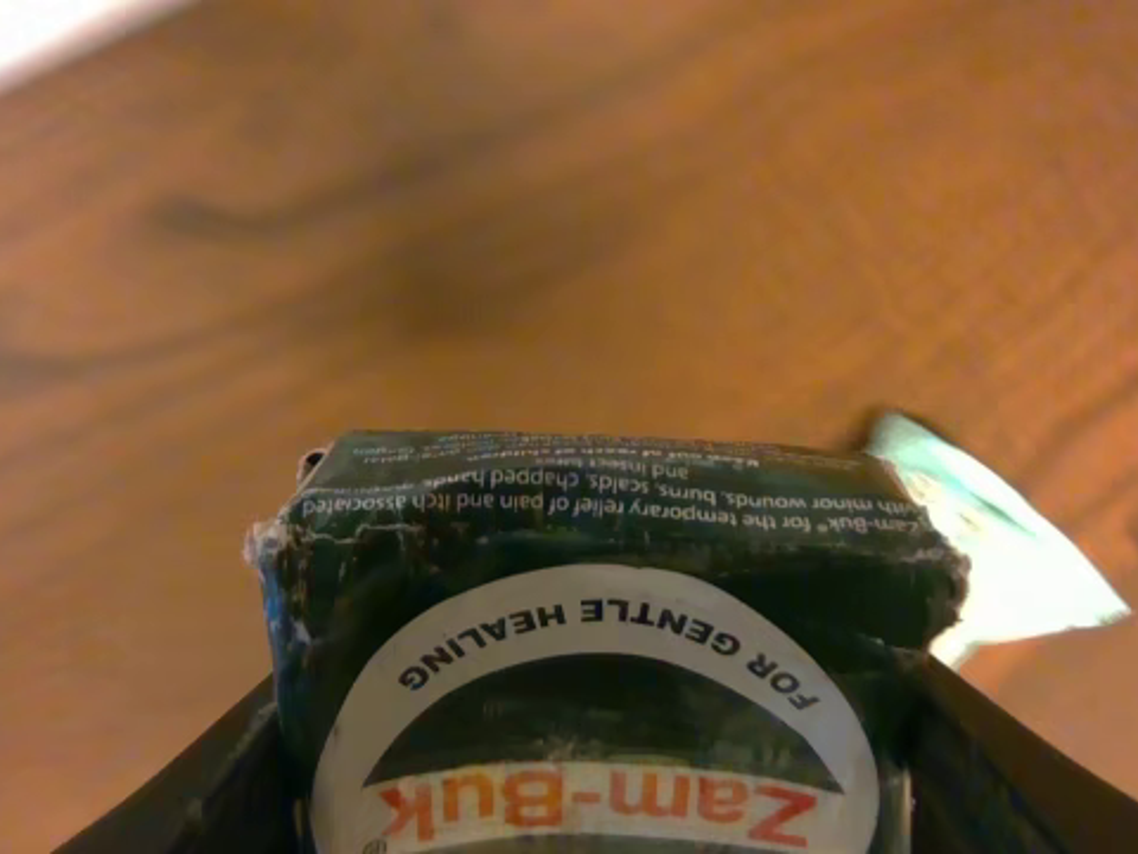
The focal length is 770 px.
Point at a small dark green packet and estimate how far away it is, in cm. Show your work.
Pixel: (598, 620)
Endpoints: (271, 642), (928, 642)
Apparent size = 928 - 271 = 657 px
True size ≈ 6.1 cm
Depth = focal length * true size / apparent size = 770 * 6.1 / 657 = 7.1 cm
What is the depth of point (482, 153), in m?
0.274
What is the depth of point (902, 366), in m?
0.276
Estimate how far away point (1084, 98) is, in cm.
31.0
